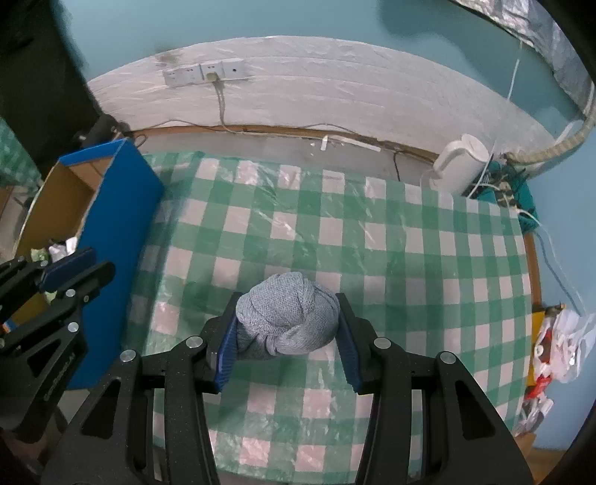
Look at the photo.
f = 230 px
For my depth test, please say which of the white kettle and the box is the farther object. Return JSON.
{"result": "white kettle"}
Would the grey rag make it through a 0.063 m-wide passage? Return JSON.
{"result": true}
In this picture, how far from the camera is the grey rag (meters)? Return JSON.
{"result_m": 0.090}
